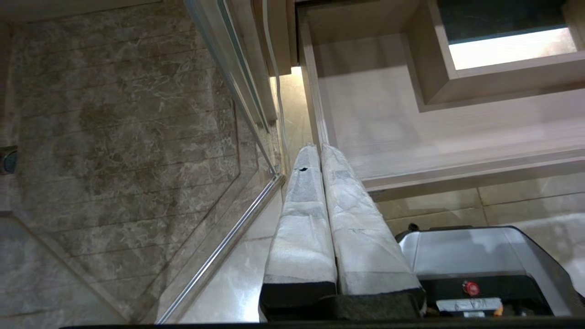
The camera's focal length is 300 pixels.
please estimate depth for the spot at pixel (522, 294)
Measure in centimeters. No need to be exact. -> 56cm.
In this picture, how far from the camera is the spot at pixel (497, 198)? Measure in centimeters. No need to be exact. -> 82cm.
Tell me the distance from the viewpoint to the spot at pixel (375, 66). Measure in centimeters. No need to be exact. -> 66cm.
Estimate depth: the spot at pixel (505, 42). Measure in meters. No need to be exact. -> 0.70m.
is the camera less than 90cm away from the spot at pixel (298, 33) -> Yes.
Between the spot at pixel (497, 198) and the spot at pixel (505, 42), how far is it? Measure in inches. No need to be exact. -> 16in.
